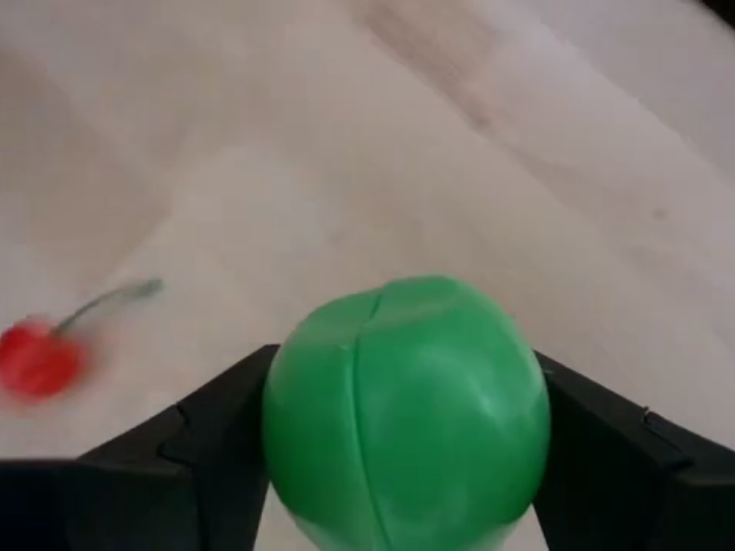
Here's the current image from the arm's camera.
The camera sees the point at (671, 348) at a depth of 0.168 meters.
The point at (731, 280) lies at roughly 0.172 meters from the camera.
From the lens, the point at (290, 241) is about 0.170 meters away.
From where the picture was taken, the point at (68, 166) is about 0.172 meters away.
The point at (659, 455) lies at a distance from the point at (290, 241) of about 0.130 meters.
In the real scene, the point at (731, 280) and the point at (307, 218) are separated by 0.147 meters, point to point.
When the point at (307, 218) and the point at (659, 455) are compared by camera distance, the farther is the point at (307, 218).
